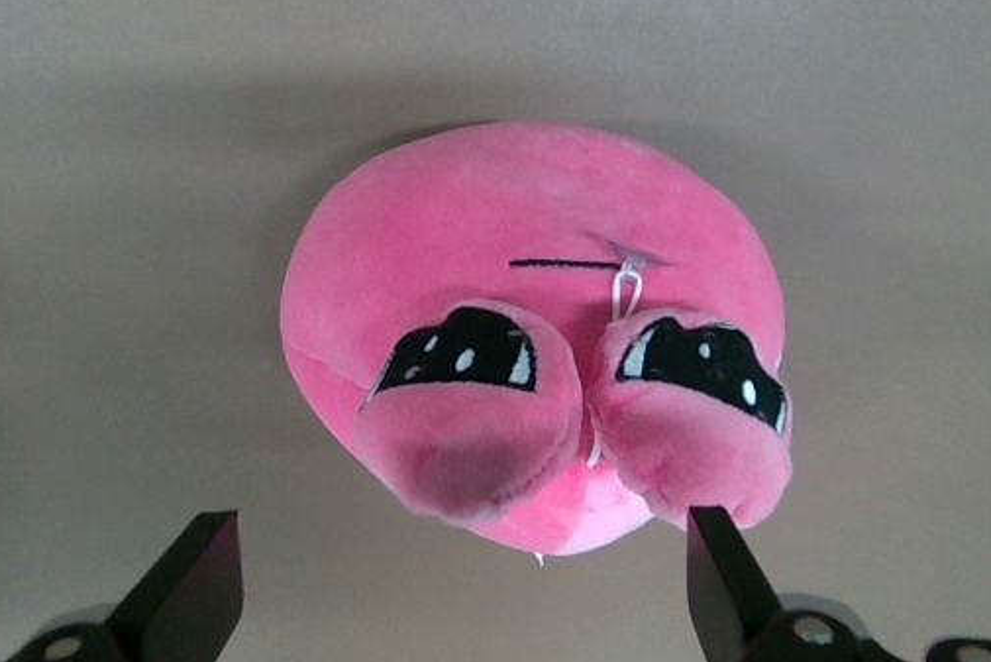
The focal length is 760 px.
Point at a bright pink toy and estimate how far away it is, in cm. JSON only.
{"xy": [534, 319], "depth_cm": 20.5}
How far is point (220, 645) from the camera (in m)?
0.136
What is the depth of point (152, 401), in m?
0.382
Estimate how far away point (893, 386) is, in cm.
37.5
